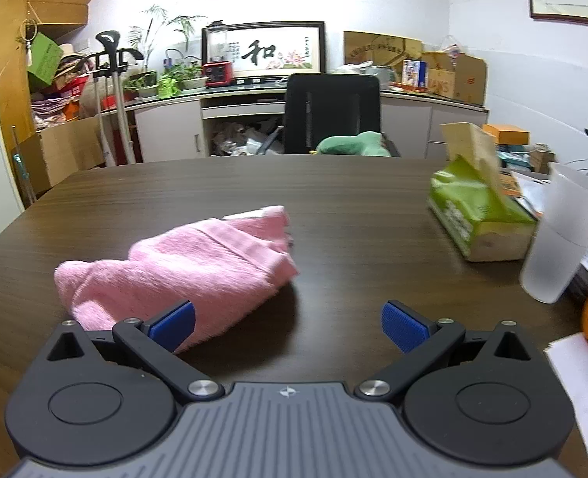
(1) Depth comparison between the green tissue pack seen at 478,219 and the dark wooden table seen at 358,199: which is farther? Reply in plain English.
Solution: It would be the dark wooden table.
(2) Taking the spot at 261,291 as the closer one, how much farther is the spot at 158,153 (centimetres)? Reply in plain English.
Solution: Around 130.2cm deeper.
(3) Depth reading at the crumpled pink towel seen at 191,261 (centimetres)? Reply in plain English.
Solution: The camera is 21.0cm from the crumpled pink towel seen at 191,261.
